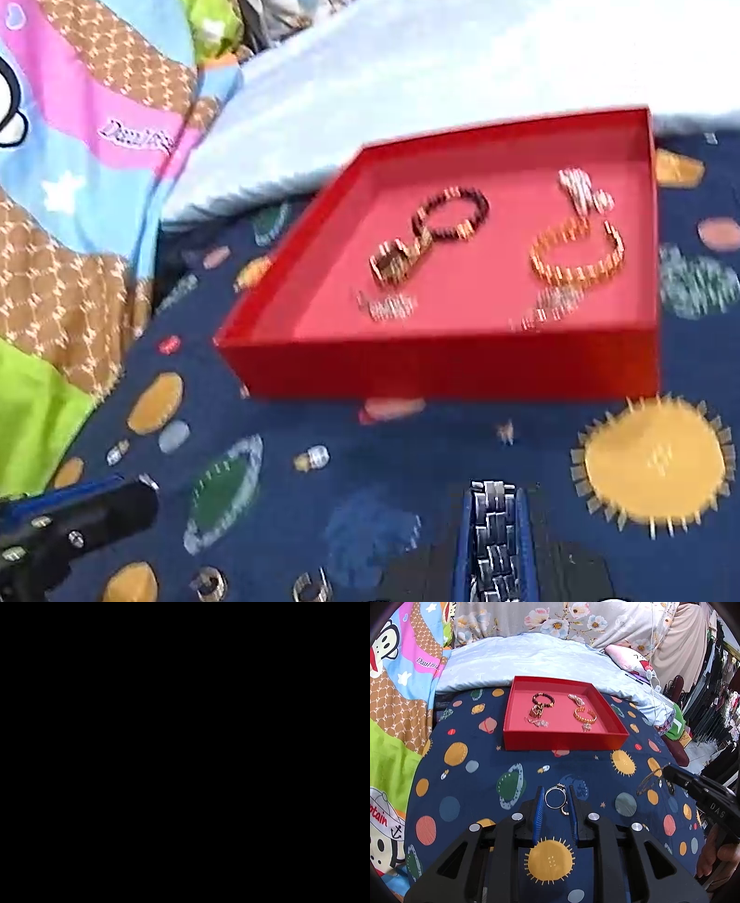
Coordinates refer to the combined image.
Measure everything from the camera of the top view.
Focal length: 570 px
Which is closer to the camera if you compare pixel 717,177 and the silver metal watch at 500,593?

the silver metal watch at 500,593

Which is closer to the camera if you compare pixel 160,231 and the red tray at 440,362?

the red tray at 440,362

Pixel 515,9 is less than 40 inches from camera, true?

yes

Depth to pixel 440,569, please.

8.9 centimetres

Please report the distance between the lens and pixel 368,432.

29.7 centimetres

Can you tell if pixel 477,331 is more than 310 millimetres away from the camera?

no

